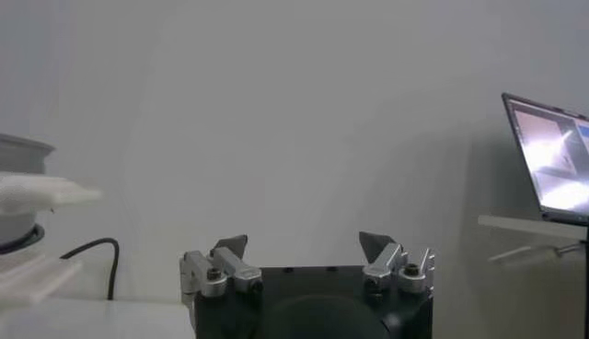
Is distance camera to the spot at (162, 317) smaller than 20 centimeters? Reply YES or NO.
NO
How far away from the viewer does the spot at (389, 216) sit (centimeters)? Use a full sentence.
The camera is separated from the spot at (389, 216) by 62.5 centimeters.
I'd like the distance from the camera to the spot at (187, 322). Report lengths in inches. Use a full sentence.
Along the camera's viewing axis, the spot at (187, 322) is 17.1 inches out.
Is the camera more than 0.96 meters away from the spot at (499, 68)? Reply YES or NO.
NO
